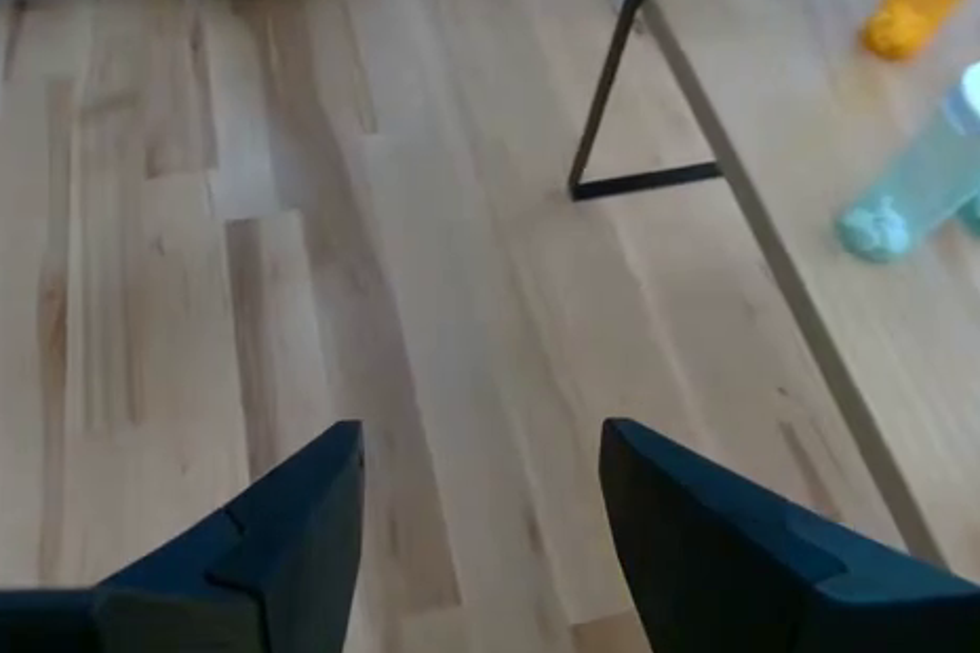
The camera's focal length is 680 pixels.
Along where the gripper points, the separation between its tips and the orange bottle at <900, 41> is one hundred eighty-one millimetres.
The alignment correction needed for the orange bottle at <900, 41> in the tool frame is one hundred sixty-seven millimetres to the right and sixty-eight millimetres up.
